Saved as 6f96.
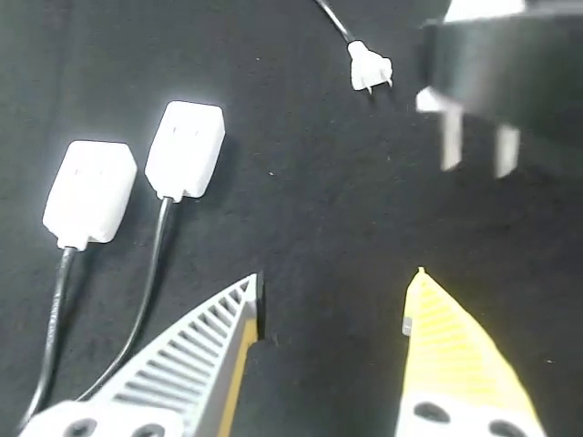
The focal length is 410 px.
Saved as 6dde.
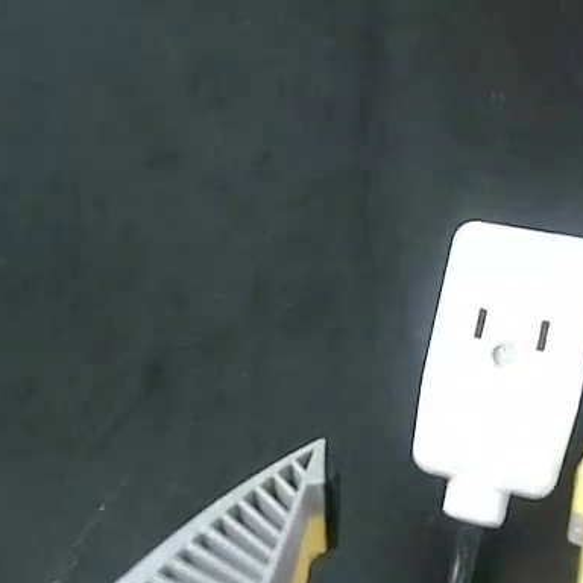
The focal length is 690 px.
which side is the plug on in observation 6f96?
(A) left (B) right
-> A
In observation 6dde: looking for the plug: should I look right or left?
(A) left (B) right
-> B
